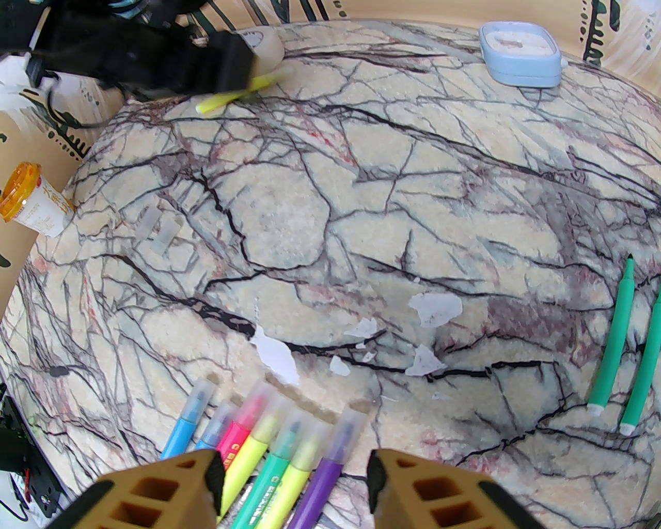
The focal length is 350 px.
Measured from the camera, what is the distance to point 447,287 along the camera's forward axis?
21.6 cm

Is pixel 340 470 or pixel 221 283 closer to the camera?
pixel 340 470

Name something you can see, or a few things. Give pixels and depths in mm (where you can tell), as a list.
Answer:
- purple marker (323, 481): 182 mm
- clear pen caps (351, 417)

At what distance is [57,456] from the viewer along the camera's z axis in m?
0.272

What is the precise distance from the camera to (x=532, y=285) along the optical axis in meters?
0.193

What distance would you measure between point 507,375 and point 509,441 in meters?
0.044

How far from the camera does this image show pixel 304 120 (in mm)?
327

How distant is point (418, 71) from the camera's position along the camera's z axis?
308mm

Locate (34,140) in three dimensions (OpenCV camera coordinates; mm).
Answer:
(-483, -233, 456)

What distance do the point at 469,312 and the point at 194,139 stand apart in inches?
13.61

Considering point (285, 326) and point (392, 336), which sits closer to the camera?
point (392, 336)

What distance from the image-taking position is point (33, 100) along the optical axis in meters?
0.422

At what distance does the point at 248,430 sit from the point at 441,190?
0.732 feet

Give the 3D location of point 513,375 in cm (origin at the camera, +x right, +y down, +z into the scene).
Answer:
(13.5, 6.7, 17.7)

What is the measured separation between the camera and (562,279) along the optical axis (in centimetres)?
18.5

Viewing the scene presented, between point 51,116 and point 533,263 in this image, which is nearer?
point 533,263

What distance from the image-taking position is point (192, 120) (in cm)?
40.3

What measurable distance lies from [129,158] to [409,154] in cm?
36.9
